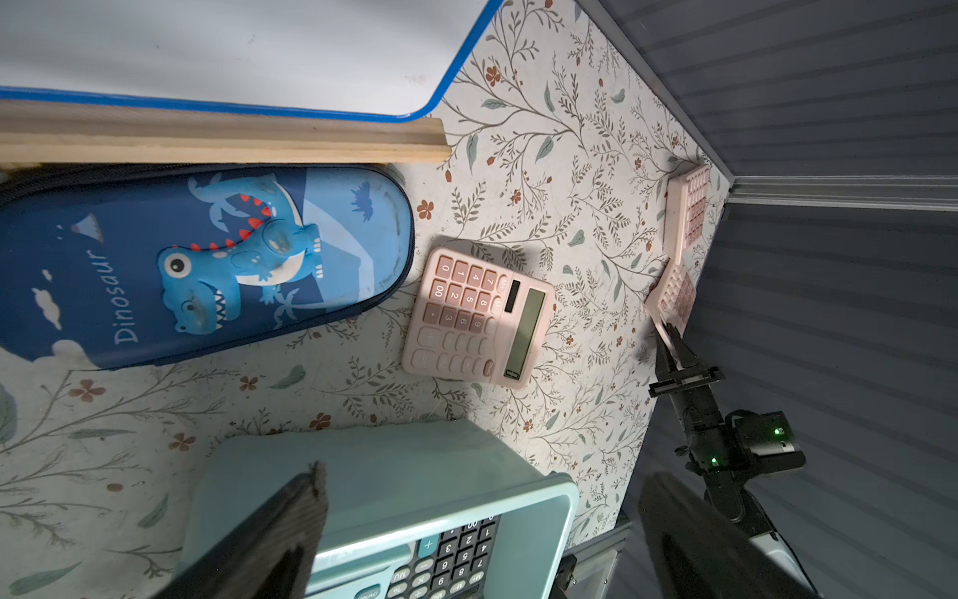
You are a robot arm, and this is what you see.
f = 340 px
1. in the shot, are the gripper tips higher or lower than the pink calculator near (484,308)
lower
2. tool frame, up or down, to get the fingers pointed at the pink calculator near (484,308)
down
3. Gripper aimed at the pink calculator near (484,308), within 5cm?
no
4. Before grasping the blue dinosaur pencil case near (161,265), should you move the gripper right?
no
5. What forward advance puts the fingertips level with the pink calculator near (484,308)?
23.9cm
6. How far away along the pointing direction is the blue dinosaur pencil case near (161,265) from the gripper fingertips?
11.3cm
